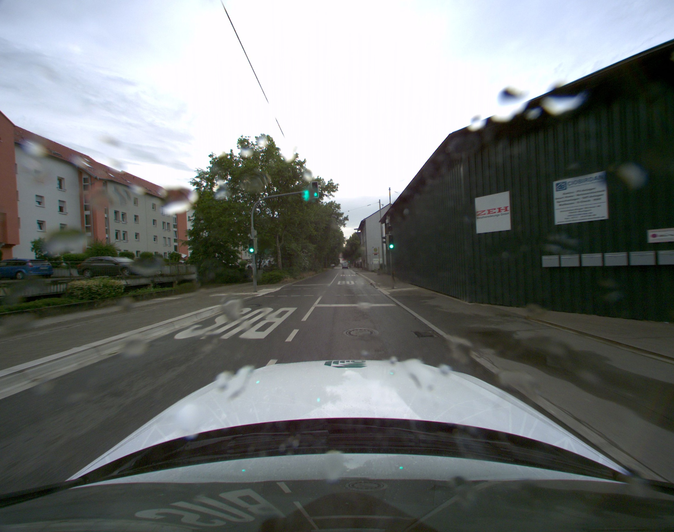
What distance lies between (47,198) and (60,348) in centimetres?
3689

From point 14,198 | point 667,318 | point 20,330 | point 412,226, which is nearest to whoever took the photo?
point 667,318

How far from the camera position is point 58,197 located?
28.8 metres

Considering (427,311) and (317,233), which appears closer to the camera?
(427,311)

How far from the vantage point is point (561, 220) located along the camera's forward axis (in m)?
7.05

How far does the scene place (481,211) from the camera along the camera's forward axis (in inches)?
336

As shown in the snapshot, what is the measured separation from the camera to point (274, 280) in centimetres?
2162

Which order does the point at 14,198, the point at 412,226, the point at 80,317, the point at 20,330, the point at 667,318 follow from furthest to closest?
the point at 14,198, the point at 412,226, the point at 80,317, the point at 20,330, the point at 667,318

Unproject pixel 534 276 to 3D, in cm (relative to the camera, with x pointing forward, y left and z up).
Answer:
(753, -575, -36)

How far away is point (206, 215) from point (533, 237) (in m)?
25.6

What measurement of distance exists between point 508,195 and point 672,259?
12.3ft

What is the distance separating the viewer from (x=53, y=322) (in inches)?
335

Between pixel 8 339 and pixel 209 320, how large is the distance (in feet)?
14.4

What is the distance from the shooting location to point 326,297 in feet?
40.0

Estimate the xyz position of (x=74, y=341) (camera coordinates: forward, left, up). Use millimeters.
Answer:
(5038, 5346, -1519)

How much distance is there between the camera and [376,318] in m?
7.36

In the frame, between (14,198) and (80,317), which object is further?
(14,198)

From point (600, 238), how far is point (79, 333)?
42.8 feet

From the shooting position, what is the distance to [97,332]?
19.1ft

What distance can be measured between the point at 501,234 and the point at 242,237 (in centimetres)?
2165

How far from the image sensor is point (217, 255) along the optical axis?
27416mm

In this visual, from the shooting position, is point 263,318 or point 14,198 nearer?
point 263,318

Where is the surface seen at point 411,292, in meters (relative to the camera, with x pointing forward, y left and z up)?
(12.41, -3.44, -1.38)
